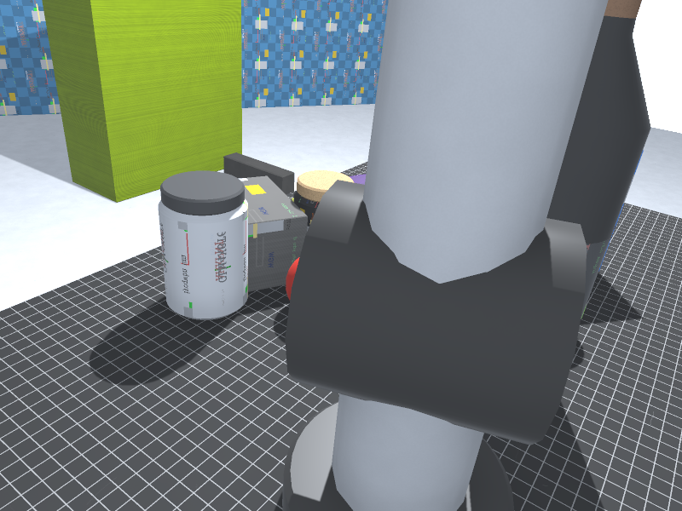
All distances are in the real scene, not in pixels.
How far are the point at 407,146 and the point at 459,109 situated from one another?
0.026 meters

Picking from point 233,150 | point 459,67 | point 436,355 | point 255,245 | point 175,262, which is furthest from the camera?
point 233,150

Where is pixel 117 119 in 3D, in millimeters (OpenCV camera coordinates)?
(-877, -533, 2088)

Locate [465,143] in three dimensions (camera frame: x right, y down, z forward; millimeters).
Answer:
(46, -42, 199)

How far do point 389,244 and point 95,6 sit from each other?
6.746ft

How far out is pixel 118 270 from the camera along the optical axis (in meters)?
0.575

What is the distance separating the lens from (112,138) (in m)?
2.098

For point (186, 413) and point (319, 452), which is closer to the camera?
point (319, 452)

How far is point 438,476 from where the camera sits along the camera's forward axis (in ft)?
0.911

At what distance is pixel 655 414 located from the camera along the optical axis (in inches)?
17.65

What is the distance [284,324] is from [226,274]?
2.95 inches

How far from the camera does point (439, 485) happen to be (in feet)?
0.925

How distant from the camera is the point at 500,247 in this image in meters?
0.218

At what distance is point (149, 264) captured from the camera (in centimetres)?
59.1

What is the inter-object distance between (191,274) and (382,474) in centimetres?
27.0

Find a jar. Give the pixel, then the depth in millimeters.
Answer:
(204, 244), 464 millimeters

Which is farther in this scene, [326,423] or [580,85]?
[326,423]

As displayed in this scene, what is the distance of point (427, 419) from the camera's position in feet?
0.842
